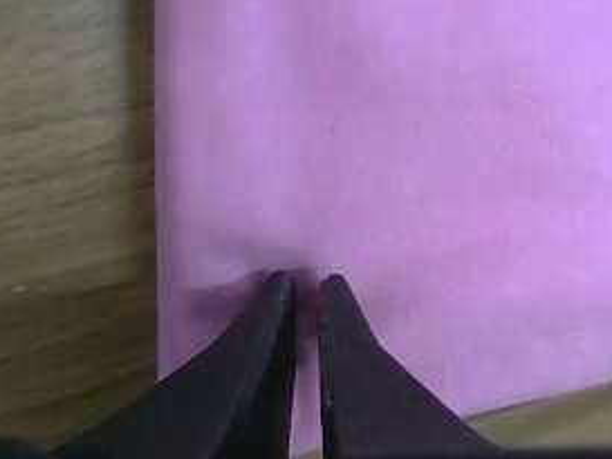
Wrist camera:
**Question:** Camera distance of the spot at pixel (63, 70)?
**Answer:** around 13.1 cm

**Question:** Camera distance of the spot at pixel (586, 278)?
**Answer:** around 16.9 cm

**Question:** Camera distance of the spot at pixel (205, 433)?
**Answer:** around 8.3 cm

**Question:** Camera distance of the spot at pixel (409, 301)?
**Answer:** around 15.8 cm

**Question:** Camera distance of the spot at pixel (158, 265)?
**Answer:** around 14.4 cm

**Question:** Camera distance of the spot at pixel (469, 413)?
**Answer:** around 17.2 cm

**Question:** Let me know the depth of the spot at pixel (171, 195).
**Answer:** around 14.0 cm

